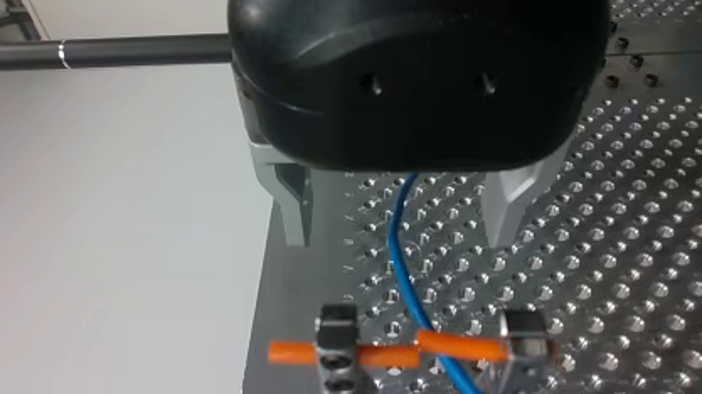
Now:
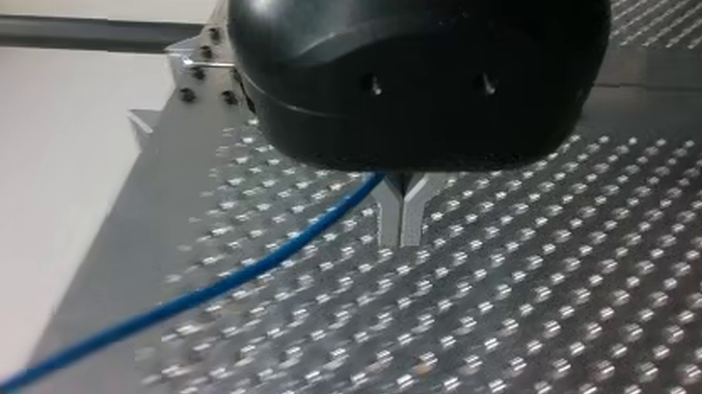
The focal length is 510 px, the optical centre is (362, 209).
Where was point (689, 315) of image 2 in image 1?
out of view
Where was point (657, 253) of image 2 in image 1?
out of view
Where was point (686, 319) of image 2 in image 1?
out of view
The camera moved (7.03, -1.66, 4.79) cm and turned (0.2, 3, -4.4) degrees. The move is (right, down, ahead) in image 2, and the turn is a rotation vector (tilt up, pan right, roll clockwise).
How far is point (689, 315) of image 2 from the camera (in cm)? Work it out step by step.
Same point in image 1: out of view, so can't triangulate
Depth ≈ 25.4 cm
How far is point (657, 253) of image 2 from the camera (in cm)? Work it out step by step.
Same point in image 1: out of view, so can't triangulate
Depth ≈ 28.3 cm
